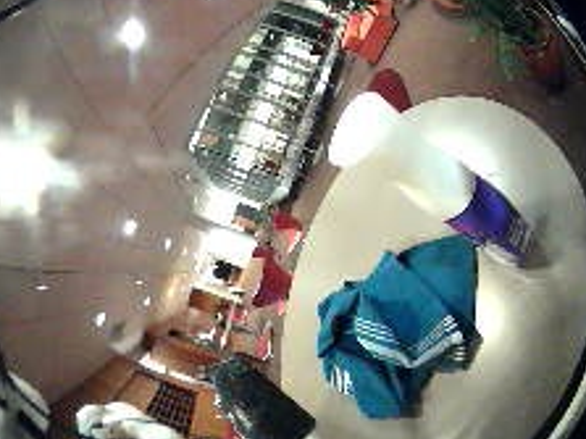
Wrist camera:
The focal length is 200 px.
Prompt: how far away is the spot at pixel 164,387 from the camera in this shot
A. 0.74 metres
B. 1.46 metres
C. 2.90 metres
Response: C. 2.90 metres

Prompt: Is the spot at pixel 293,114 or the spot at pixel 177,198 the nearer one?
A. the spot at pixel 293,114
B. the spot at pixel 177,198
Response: B. the spot at pixel 177,198

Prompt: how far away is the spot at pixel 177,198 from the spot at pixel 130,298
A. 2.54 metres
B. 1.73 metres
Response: A. 2.54 metres

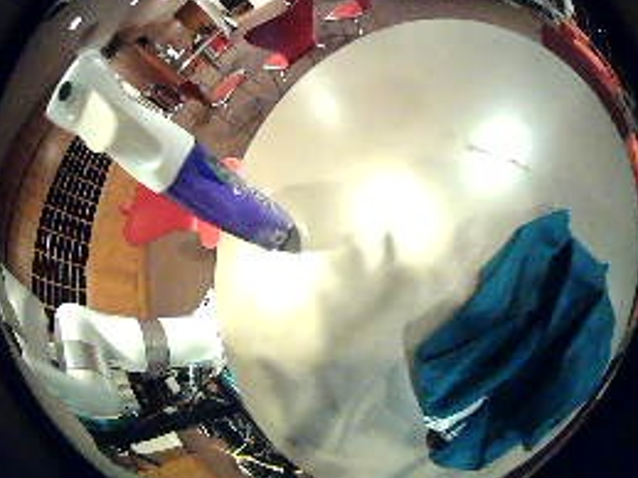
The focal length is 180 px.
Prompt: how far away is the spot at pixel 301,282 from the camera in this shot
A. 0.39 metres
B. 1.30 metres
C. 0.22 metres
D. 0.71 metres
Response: C. 0.22 metres

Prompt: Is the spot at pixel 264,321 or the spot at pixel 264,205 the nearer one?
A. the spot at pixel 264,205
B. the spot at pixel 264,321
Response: A. the spot at pixel 264,205

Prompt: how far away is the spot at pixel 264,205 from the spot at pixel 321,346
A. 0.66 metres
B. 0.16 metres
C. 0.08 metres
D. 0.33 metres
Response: B. 0.16 metres

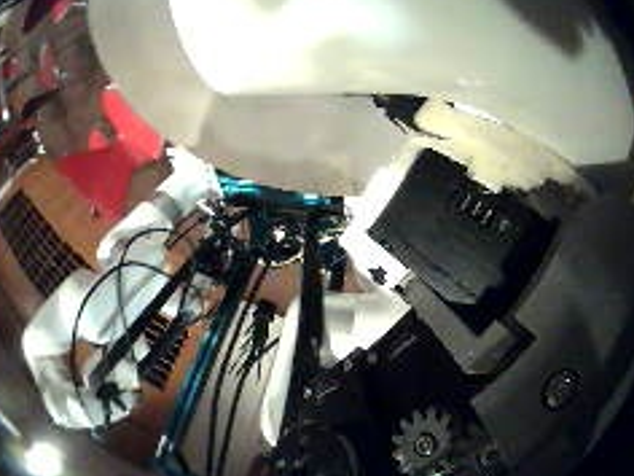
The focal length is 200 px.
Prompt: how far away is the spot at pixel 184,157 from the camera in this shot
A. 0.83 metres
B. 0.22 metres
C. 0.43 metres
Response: C. 0.43 metres

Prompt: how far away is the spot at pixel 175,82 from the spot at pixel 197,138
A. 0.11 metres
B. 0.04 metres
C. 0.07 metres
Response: A. 0.11 metres

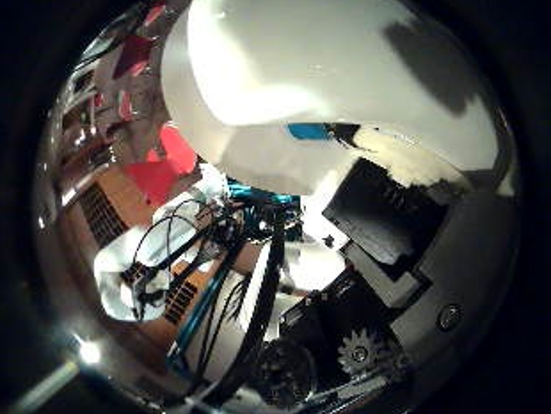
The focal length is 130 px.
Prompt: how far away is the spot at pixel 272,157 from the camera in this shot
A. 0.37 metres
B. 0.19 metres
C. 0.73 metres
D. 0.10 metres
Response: A. 0.37 metres

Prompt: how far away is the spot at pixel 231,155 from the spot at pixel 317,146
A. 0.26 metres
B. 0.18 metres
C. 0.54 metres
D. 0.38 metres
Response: A. 0.26 metres

